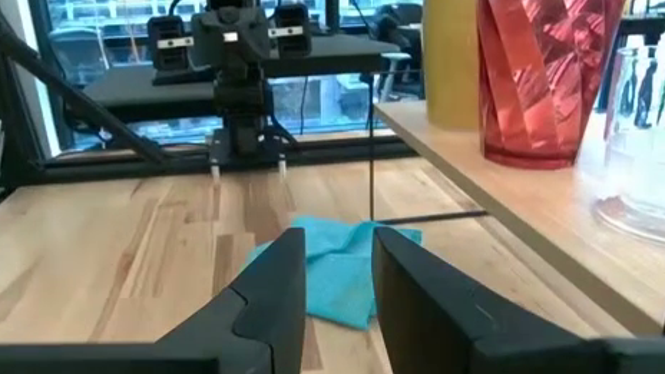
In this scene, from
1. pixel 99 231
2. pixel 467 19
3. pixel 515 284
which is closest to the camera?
pixel 467 19

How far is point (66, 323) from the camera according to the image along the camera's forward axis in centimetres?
39.4

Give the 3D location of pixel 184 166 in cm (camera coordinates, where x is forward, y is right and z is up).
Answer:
(73.6, -24.1, 3.3)

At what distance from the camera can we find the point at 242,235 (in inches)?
21.32

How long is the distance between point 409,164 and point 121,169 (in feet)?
1.524

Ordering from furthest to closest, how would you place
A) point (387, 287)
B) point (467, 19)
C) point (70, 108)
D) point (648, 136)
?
point (70, 108), point (467, 19), point (648, 136), point (387, 287)

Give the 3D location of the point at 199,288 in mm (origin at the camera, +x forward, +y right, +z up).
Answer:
(443, -129, -98)

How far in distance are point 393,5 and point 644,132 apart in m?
3.512

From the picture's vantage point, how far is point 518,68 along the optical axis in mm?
306

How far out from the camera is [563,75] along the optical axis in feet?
1.000

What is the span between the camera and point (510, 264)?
0.485 metres

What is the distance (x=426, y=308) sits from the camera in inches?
2.92

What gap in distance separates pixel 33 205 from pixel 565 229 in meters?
0.657

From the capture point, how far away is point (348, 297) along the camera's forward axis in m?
0.409

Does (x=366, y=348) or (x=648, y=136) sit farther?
(x=366, y=348)

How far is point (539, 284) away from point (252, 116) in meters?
0.474

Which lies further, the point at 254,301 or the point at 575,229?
the point at 575,229

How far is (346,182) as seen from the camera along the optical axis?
697mm

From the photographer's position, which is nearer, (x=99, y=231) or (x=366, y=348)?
(x=366, y=348)

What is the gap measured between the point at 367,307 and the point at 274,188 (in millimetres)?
315

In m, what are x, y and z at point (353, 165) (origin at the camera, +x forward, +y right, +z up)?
(0.763, 0.032, 0.036)

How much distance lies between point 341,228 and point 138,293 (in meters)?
0.220

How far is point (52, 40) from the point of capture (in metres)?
3.179
